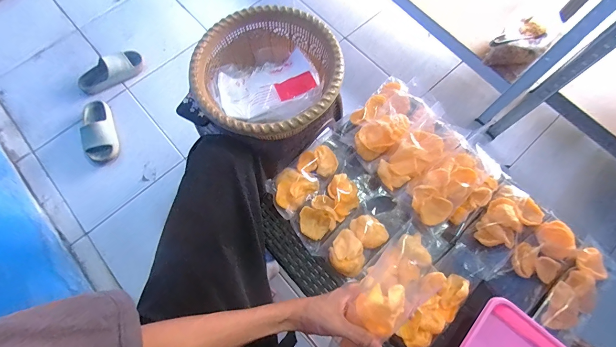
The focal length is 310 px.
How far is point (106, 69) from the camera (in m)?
1.17
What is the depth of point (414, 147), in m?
0.58
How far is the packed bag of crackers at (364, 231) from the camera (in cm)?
57.6
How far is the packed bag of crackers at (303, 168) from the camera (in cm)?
61.1
